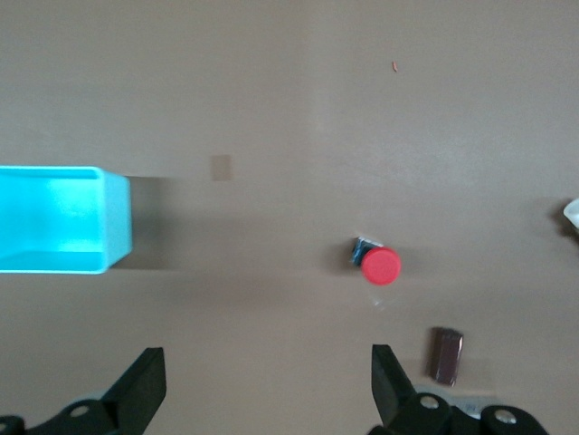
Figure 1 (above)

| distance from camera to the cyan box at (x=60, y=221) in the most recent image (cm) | 42.0 |
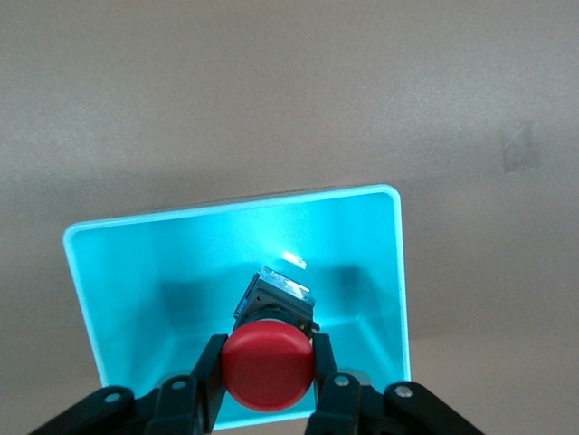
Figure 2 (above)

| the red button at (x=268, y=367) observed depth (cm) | 14.2 |
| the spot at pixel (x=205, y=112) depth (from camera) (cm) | 20.5 |
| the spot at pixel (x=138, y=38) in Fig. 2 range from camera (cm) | 19.5 |
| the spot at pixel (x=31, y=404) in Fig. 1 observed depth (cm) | 44.5 |
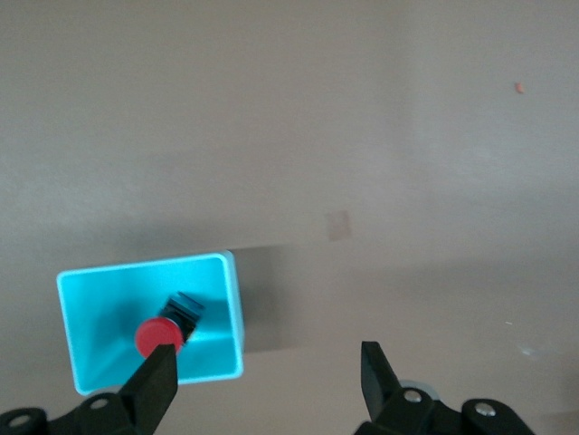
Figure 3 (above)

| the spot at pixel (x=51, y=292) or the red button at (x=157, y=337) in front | red button at (x=157, y=337) |
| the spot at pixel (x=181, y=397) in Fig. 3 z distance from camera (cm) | 37.3 |
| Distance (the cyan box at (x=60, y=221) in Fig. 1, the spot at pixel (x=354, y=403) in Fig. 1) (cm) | 42.6 |
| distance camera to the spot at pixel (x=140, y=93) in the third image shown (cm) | 34.7 |
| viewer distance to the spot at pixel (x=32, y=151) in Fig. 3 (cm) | 35.0 |
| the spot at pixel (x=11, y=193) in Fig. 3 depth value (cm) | 35.3 |
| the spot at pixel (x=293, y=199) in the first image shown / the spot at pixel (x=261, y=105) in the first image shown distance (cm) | 11.4 |
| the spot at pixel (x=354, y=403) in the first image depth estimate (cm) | 44.0 |
